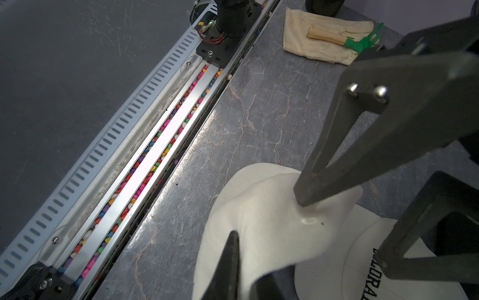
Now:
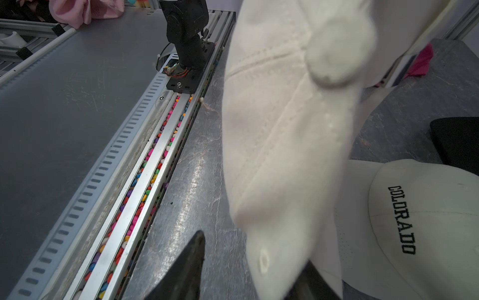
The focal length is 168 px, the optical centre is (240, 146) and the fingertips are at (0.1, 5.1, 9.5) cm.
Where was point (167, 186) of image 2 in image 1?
[176, 165]
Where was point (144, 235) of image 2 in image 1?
[148, 202]
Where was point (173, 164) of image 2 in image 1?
[185, 142]
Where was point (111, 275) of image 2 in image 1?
[116, 227]
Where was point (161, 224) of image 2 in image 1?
[163, 200]
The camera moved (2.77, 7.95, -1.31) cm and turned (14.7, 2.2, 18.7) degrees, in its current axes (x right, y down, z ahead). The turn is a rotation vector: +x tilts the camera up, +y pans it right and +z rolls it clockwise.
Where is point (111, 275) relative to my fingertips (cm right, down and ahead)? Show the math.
Same point in image 1: (116, 227)
Lens distortion: small
Corrected for the turn = (116, 227) rotated by (-14.7, -2.2, -18.7) degrees = (125, 343)
Shift in y = 343 - 275 = 68 px
Pixels from centre = 343 - 146 = 197 px
Depth = (focal length * move down - pixels from centre * move ahead) / shift = (168 * 7.95 - 197 * (-1.31)) / 68 = (1335.6 - (-258.07)) / 68 = 1593.67 / 68 = 23.4 cm
Right of the camera: about -18.1 cm
Down from the camera: about 16.9 cm
Offset = (right, down, depth) - fingertips = (-18.1, 16.9, 23.4) - (0.1, 5.1, 9.5) = (-18.2, 11.8, 13.9) cm
Between the fingers? no
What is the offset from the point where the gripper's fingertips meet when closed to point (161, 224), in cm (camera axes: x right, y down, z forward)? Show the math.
Same point in image 1: (163, 200)
Lens distortion: small
Corrected for the turn = (163, 200) rotated by (-14.7, -2.2, -18.7) degrees = (176, 282)
Shift in y = 282 - 224 = 58 px
Pixels from centre = 282 - 146 = 136 px
Depth = (focal length * move down - pixels from centre * move ahead) / shift = (168 * 7.95 - 136 * (-1.31)) / 58 = (1335.6 - (-178.16)) / 58 = 1513.76 / 58 = 26.1 cm
Right of the camera: about -12.5 cm
Down from the camera: about 11.4 cm
Offset = (right, down, depth) - fingertips = (-12.5, 11.4, 26.1) - (0.1, 5.1, 9.5) = (-12.6, 6.3, 16.6) cm
Between the fingers? no
